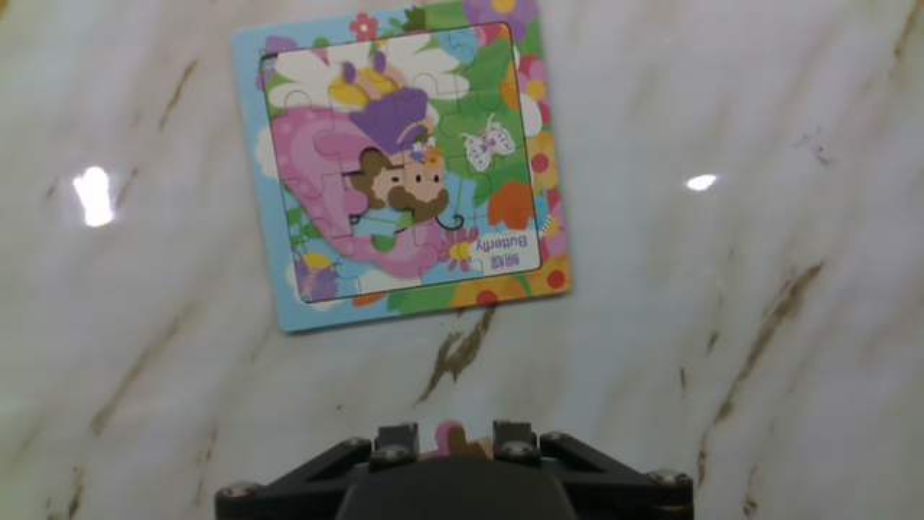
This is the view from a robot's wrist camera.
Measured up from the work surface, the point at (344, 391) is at 0.0 centimetres.
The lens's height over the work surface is 32.7 centimetres.
